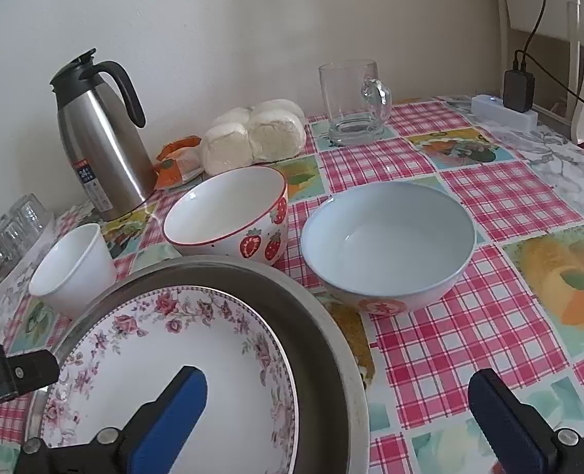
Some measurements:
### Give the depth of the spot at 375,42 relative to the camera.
About 20.7 inches.

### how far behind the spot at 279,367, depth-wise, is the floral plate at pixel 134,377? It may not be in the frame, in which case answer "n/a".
by 1.7 inches

